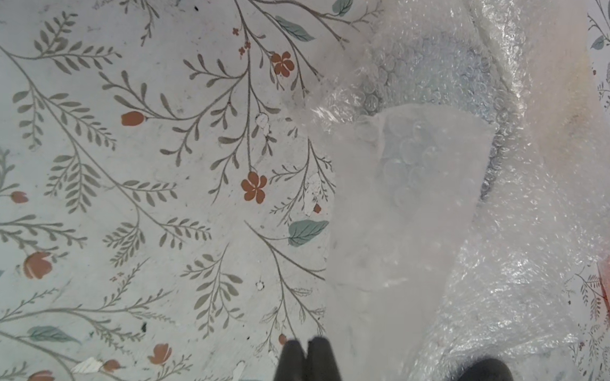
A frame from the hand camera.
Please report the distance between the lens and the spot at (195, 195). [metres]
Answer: About 0.210 m.
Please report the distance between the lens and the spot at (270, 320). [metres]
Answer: About 0.246 m.
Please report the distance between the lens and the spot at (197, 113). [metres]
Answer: About 0.201 m.
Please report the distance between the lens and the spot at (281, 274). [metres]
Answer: About 0.244 m.
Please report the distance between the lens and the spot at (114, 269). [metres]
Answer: About 0.198 m.
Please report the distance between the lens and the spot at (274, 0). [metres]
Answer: About 0.209 m.
